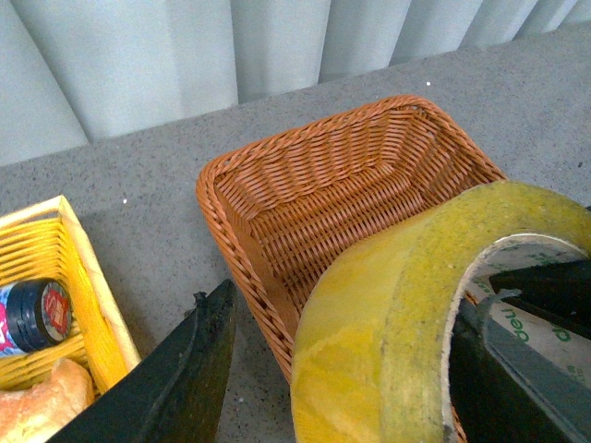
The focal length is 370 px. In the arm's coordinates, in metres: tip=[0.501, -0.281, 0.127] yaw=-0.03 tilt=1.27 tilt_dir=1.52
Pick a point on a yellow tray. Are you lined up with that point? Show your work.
Yellow tray: pixel (43, 240)
Going straight down, the gripper lands at: (331, 299)
Gap right in the image ≈ -0.182 m
Gap up in the image ≈ 0.116 m
Image right, in the arm's axes = (cos(yaw), sin(yaw)) = (cos(-0.03), sin(-0.03)) = (1.000, -0.030)
Image up, in the arm's axes = (-sin(yaw), cos(yaw)) = (0.030, 1.000)
Move = gap right × image right + gap up × image up = -0.182 × (1.000, -0.030) + 0.116 × (0.030, 1.000) = (-0.179, 0.121) m
Goal = tip + move = (0.501, -0.281) + (-0.179, 0.121) = (0.322, -0.160) m
Length of the move = √((-0.179)² + 0.121²) = 0.216 m
Lined up (within 0.02 m)? 0.216 ≥ 0.02, so no
